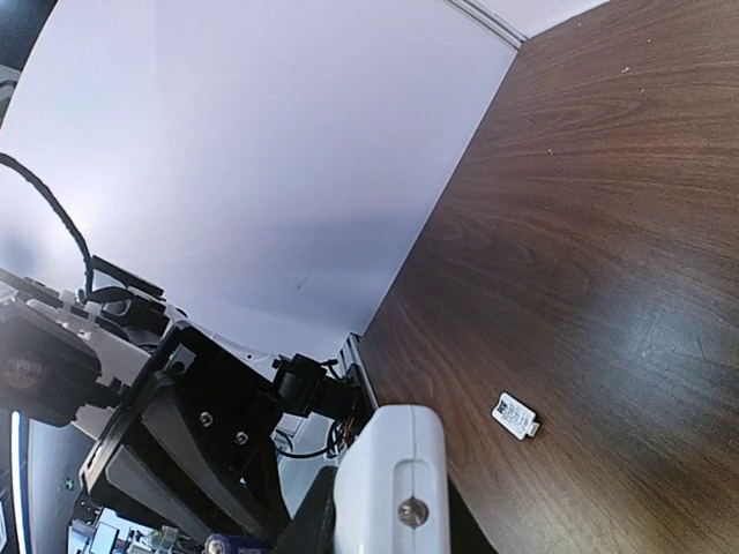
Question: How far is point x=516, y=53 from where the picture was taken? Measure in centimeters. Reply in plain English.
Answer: From the lens, point x=516, y=53 is about 68 centimeters away.

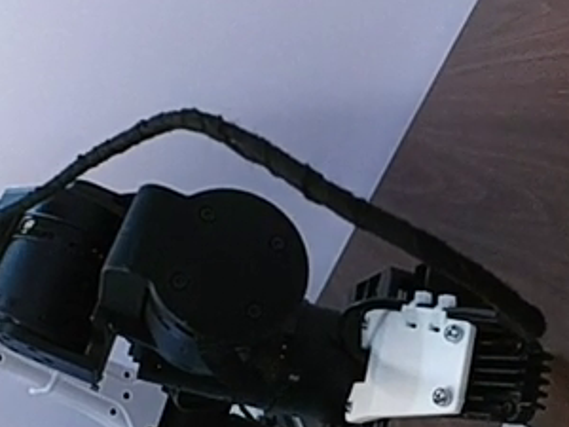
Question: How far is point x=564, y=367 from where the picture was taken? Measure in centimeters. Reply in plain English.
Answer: From the lens, point x=564, y=367 is about 32 centimeters away.

